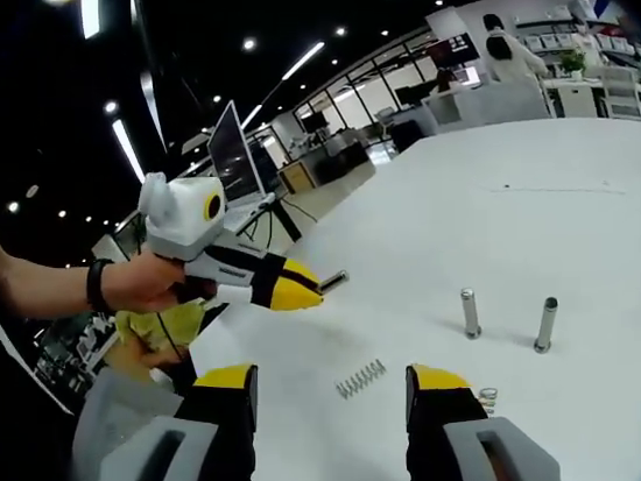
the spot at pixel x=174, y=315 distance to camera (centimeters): 99.6
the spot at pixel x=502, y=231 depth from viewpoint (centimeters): 27.9
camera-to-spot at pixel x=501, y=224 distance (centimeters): 29.1
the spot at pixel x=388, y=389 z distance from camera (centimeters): 19.4
